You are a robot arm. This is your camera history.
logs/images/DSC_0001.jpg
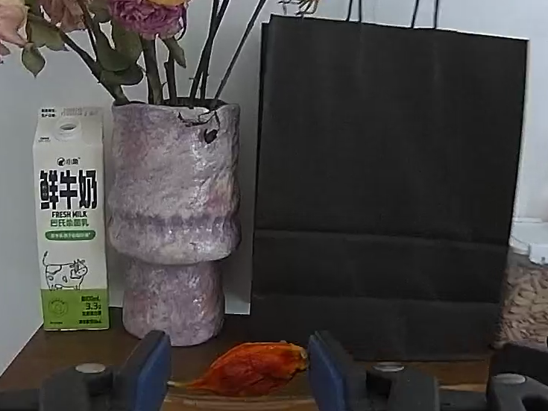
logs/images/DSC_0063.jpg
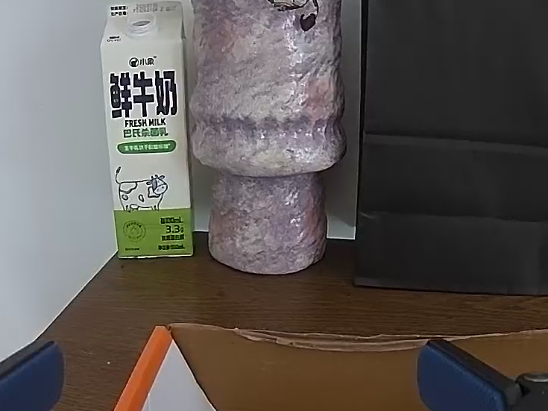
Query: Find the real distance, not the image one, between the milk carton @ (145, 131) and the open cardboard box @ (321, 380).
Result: 0.286 m
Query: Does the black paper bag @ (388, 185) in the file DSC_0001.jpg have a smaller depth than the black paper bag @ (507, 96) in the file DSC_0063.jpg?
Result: no
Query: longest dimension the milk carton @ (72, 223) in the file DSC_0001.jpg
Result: 0.236 m
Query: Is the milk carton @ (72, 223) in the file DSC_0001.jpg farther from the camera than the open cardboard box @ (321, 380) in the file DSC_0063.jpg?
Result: yes
